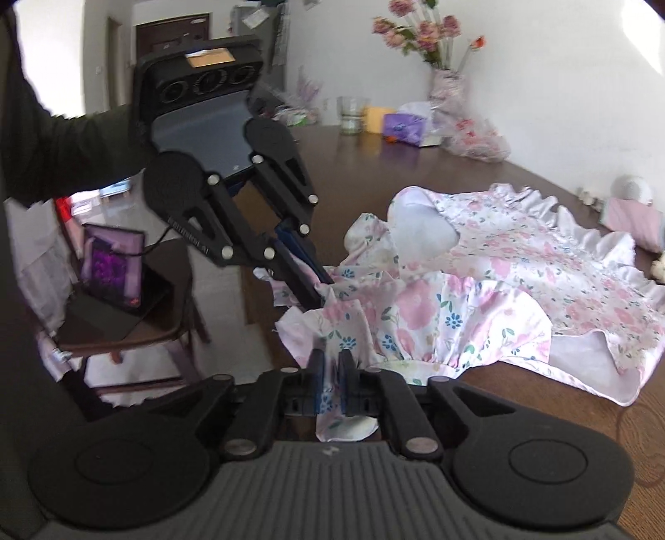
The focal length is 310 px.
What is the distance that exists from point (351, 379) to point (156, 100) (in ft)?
0.602

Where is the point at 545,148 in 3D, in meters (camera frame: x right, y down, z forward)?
(0.599, -0.380, 0.667)

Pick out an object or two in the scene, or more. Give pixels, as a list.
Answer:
- dark sleeve (62, 154)

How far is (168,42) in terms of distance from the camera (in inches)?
125.22

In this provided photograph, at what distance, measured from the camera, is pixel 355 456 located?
0.053 m

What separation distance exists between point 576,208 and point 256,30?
10.861ft

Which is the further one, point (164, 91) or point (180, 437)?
point (164, 91)

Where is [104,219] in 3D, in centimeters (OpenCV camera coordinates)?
(-187.1, -51.5, 200.3)

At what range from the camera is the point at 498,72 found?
712 millimetres

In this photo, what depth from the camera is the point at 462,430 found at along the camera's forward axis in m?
0.060

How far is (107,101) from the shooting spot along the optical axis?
8.621ft

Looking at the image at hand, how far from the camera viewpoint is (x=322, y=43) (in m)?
1.834

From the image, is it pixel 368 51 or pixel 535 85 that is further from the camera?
pixel 368 51

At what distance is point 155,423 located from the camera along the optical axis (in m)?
0.056

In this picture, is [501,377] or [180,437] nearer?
[180,437]

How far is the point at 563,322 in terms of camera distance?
22.0 cm

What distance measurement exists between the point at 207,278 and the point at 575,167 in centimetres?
164.3

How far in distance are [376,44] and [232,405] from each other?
5.940 ft
